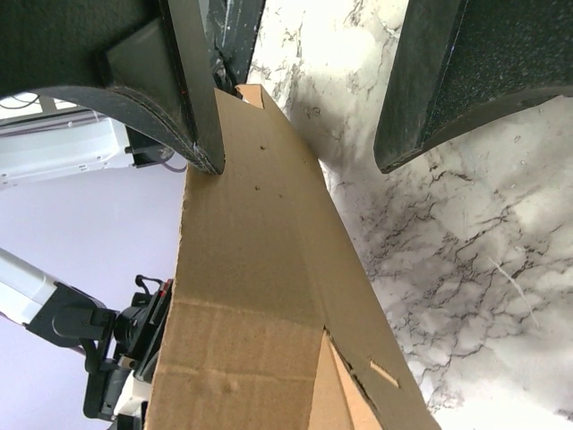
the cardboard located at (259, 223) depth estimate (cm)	13.9
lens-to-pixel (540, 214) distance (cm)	16.5
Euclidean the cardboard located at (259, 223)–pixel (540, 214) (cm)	13.4
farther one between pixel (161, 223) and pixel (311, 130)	pixel (161, 223)
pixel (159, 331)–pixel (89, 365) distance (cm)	12.2
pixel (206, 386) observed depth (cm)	9.5
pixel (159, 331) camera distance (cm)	34.4
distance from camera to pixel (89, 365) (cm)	39.3
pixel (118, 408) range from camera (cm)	34.8
